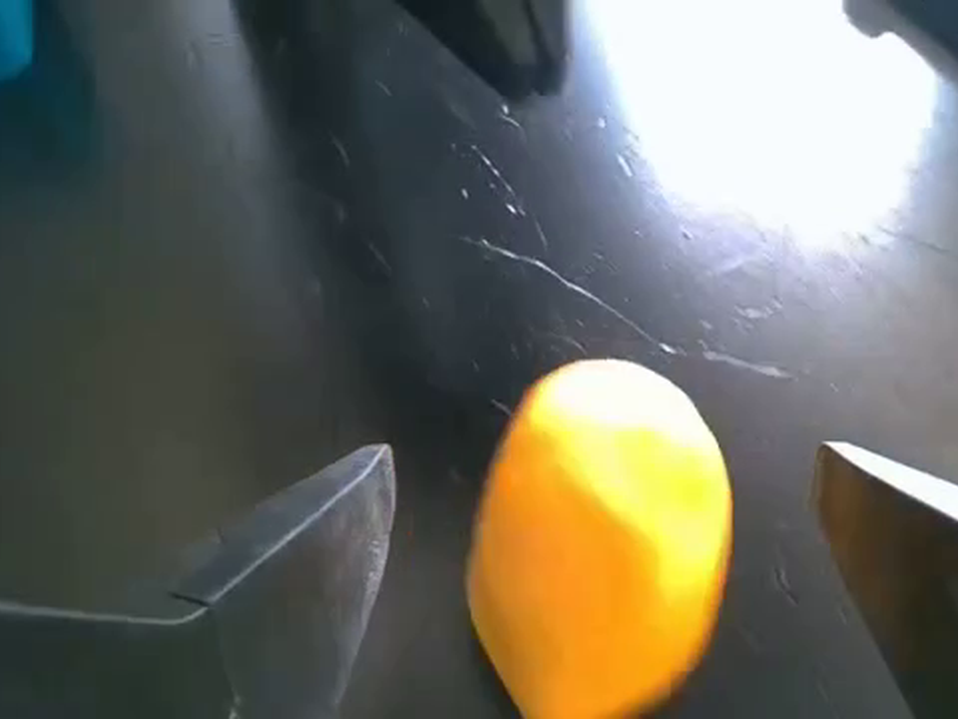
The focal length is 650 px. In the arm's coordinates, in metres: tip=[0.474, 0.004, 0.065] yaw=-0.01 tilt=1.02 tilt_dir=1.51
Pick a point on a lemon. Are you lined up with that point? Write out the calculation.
Lemon: pixel (597, 562)
Going straight down, the gripper lands at: (607, 499)
Offset right in the image ~ -0.001 m
Offset up in the image ~ -0.010 m
Image right, in the arm's axes = (cos(yaw), sin(yaw)) = (cos(-0.01), sin(-0.01)) = (1.000, -0.010)
Image up, in the arm's axes = (-sin(yaw), cos(yaw)) = (0.010, 1.000)
Move = offset right * image right + offset up * image up = -0.001 * (1.000, -0.010) + (-0.010) * (0.010, 1.000) = (-0.001, -0.010) m
Target = tip + move = (0.474, 0.004) + (-0.001, -0.010) = (0.473, -0.006) m
Length of the move = sqrt((-0.001)**2 + (-0.010)**2) = 0.010 m
Lined up (within 0.02 m)? 0.010 < 0.02, so yes
